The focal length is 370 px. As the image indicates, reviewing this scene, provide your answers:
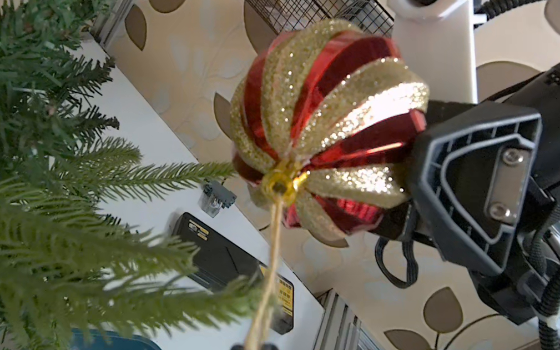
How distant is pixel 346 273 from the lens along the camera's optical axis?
0.81 m

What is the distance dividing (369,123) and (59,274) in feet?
0.36

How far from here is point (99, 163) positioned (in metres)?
0.22

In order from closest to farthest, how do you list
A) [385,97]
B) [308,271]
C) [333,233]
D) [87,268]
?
1. [87,268]
2. [385,97]
3. [333,233]
4. [308,271]

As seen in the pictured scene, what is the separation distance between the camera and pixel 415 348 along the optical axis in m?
0.81

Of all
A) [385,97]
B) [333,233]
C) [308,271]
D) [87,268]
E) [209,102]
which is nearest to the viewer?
[87,268]

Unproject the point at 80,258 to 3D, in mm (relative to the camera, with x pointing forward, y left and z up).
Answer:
(103, 57, -22)

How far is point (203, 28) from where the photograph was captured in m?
0.72

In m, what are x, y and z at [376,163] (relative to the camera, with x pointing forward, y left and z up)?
(0.140, -0.035, 0.004)

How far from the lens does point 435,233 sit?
16.7cm

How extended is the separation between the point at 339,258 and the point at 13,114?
72.8 cm

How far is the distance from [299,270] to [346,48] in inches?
29.22

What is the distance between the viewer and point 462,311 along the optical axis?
29.68 inches

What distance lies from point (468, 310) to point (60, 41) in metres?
0.80

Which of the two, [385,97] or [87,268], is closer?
[87,268]

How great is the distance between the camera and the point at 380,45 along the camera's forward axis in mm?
140

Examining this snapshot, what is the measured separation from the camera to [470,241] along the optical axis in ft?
0.56

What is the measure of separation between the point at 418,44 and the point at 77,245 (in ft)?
0.68

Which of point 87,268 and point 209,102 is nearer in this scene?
point 87,268

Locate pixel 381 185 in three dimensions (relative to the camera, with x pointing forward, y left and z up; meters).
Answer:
(0.143, -0.038, -0.003)

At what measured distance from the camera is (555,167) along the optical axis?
23.7cm

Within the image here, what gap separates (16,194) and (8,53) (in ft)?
0.18

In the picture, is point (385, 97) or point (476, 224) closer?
point (385, 97)
